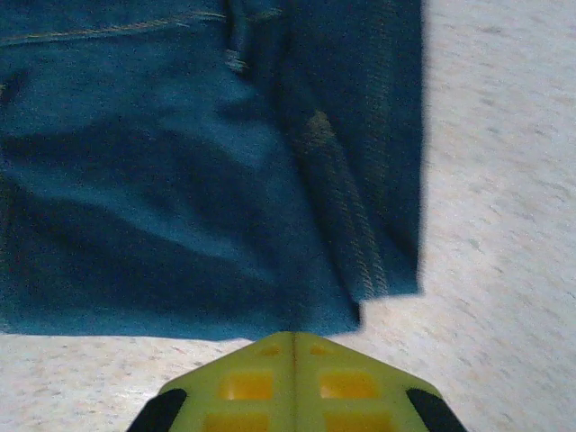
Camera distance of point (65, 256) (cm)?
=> about 19.7 centimetres
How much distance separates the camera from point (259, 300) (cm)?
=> about 18.2 centimetres
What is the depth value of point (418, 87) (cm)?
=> about 20.1 centimetres
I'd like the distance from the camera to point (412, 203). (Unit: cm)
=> about 20.0 centimetres
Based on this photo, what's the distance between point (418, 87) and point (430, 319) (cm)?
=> about 13.4 centimetres
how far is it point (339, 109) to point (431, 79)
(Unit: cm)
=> about 6.1 centimetres
